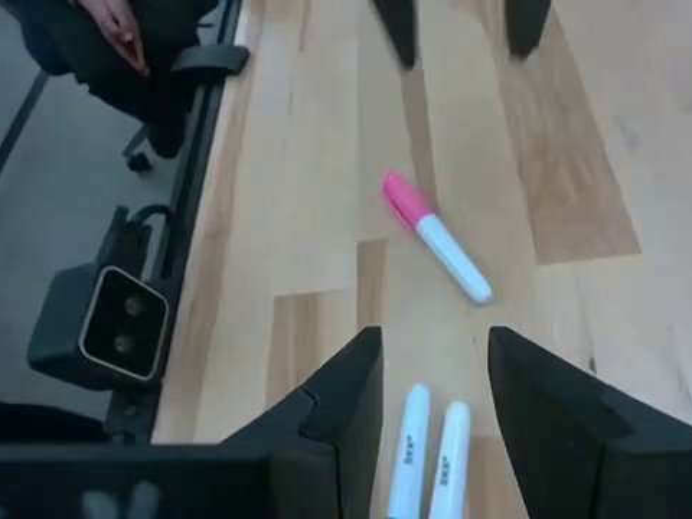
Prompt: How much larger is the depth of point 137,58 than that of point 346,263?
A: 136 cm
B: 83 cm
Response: B

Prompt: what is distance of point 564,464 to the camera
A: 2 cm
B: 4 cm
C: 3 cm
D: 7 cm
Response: D

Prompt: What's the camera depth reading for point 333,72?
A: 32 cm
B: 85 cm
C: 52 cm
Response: A

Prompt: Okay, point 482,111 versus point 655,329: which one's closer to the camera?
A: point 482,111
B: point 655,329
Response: B

